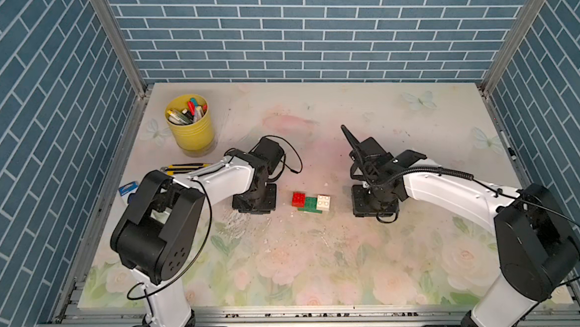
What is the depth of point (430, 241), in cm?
90.3
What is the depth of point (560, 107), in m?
0.929
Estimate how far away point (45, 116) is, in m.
0.804
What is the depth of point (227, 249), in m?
0.886
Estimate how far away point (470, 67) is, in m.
1.223
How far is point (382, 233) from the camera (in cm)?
91.6
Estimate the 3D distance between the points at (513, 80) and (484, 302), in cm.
76.4
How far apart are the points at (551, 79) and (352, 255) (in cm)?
70.2
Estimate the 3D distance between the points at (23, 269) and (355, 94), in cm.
96.8
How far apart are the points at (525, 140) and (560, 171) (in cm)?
16.9
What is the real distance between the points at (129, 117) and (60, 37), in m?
0.391
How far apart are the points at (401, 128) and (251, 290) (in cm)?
63.4
